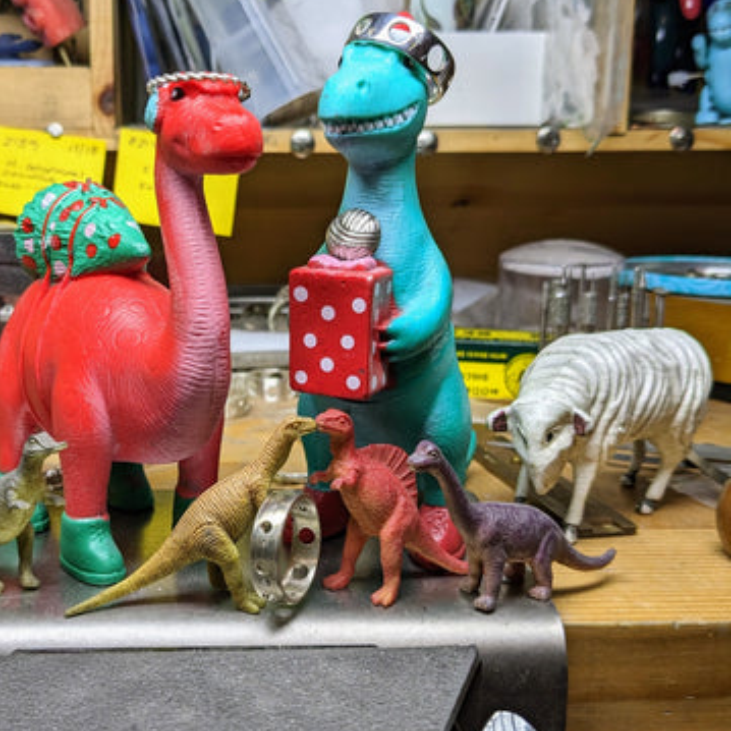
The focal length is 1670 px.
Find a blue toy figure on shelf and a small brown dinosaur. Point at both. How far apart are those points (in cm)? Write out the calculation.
Blue toy figure on shelf: at (406, 245), depth ≈ 31.4 cm
Small brown dinosaur: at (214, 528), depth ≈ 29.6 cm
Gap in the image plane ≈ 6.3 cm
Depth gap = 31.4 − 29.6 = 1.8 cm
Distance = √(gap in the image plane² + depth gap²) = √(6.3² + 1.8²) = 6.6 cm
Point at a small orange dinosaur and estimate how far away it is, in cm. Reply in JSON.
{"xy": [377, 508], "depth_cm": 30.2}
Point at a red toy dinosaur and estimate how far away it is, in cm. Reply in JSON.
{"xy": [125, 322], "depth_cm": 30.9}
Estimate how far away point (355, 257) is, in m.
0.310
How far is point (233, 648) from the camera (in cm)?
29.1
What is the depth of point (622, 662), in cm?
29.9
